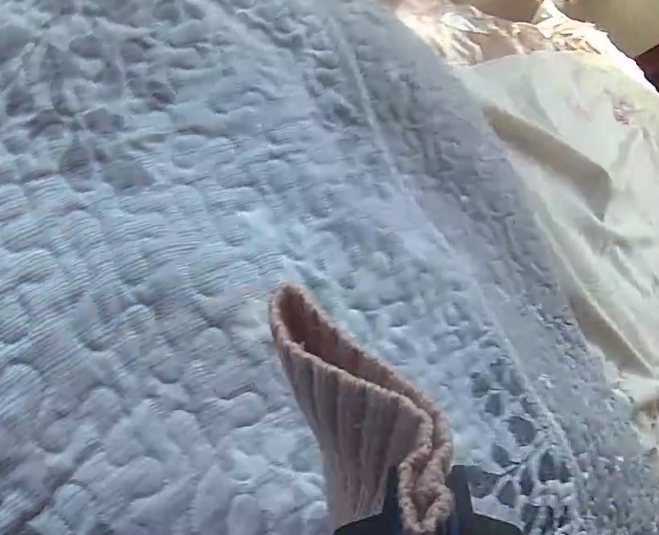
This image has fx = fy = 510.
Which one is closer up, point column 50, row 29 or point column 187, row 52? point column 50, row 29
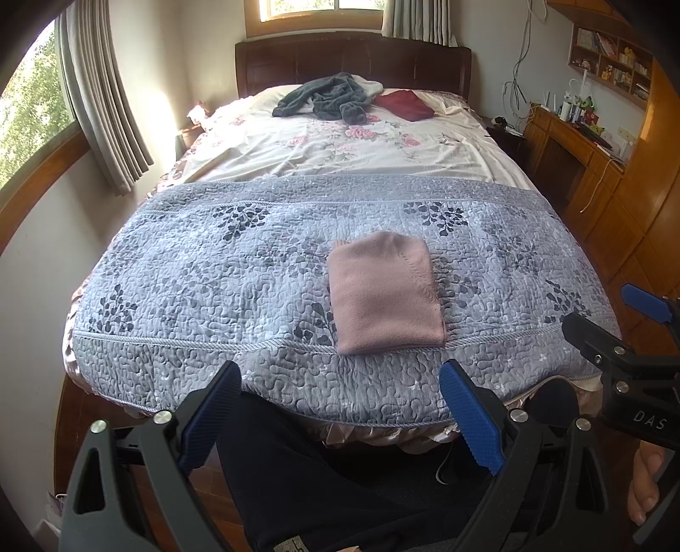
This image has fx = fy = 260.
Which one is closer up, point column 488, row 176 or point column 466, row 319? point column 466, row 319
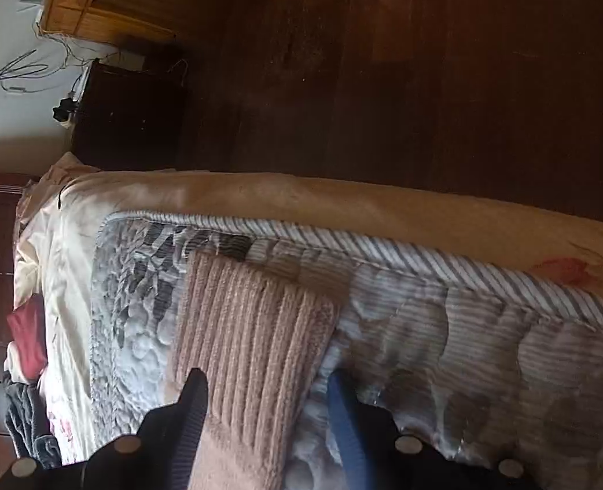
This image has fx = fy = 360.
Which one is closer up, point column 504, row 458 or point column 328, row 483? point column 504, row 458
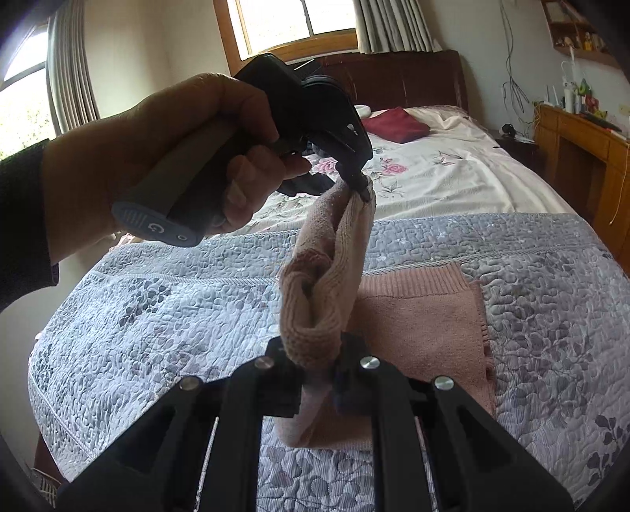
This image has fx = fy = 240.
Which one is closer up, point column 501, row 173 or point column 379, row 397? point column 379, row 397
